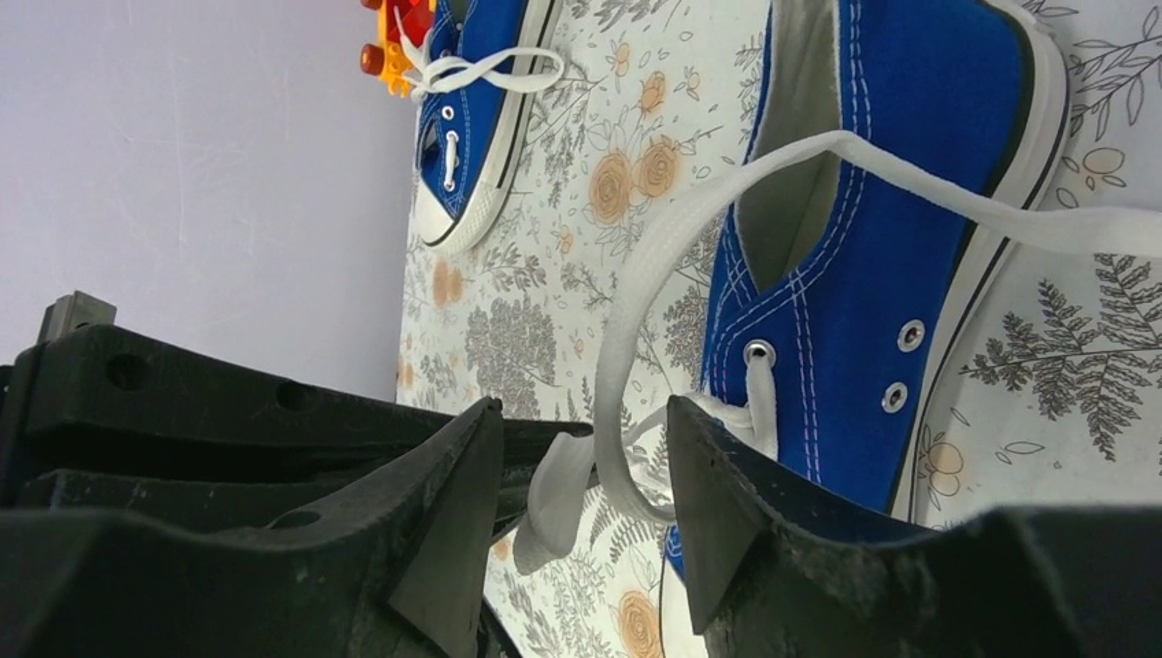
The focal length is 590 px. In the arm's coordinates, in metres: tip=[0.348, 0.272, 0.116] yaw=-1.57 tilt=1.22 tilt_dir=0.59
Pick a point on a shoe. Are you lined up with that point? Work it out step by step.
Shoe: pixel (873, 229)
Going straight down, the gripper lands at: (606, 407)
Gap right in the picture ~ 0.046 m
Gap up in the picture ~ 0.043 m
Picture right, in the arm's axes = (cos(yaw), sin(yaw)) = (cos(-1.57), sin(-1.57)) = (0.001, -1.000)
Picture up, in the arm's axes = (-sin(yaw), cos(yaw)) = (1.000, 0.001)
Move = gap right * picture right + gap up * picture up = 0.046 * (0.001, -1.000) + 0.043 * (1.000, 0.001) = (0.043, -0.046) m
Goal = tip + move = (0.348, 0.272) + (0.043, -0.046) = (0.391, 0.226) m
Distance to move = sqrt(0.043**2 + (-0.046)**2) = 0.063 m
Lined up (within 0.02 m)? 0.063 >= 0.02, so no
